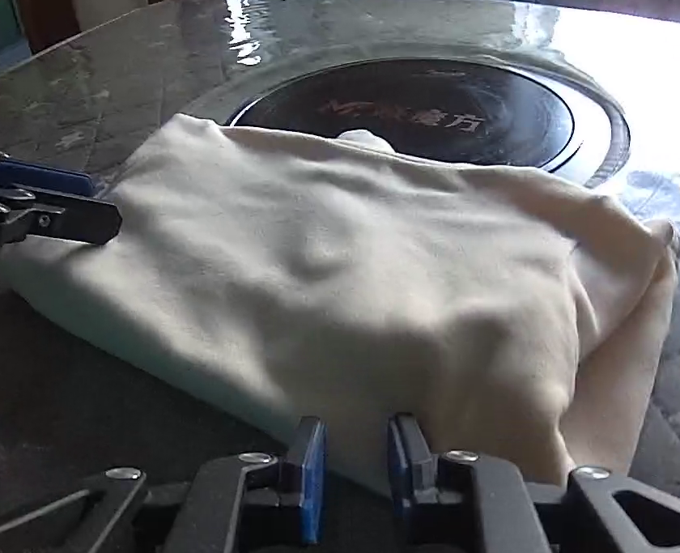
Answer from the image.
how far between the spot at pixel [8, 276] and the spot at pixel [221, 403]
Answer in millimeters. 138 millimetres
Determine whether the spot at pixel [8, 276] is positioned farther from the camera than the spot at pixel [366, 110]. no
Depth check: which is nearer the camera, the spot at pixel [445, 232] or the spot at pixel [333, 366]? the spot at pixel [333, 366]
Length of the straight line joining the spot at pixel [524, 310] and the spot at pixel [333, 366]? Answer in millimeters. 60 millimetres
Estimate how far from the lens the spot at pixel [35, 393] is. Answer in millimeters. 218 millimetres
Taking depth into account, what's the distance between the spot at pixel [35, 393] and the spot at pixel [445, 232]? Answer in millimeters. 176 millimetres
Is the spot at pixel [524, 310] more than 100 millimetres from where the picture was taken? yes
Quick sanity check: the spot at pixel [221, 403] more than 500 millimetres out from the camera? no
